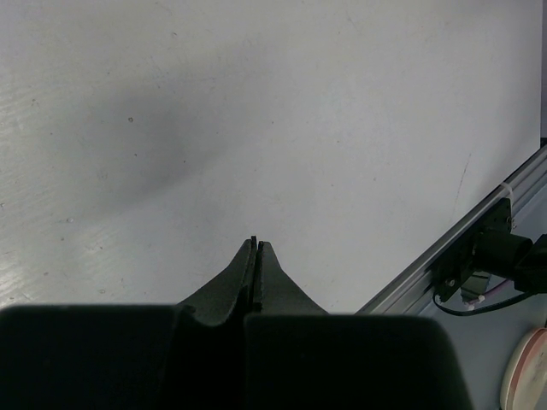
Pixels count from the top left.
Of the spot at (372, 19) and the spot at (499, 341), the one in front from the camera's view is the spot at (372, 19).
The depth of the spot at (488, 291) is 54.0 cm.
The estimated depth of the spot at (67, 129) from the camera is 20.1 cm.
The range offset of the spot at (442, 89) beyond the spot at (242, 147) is 12.7 cm.
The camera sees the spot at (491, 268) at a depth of 46.1 cm.
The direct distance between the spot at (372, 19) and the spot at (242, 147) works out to 18.3 cm.
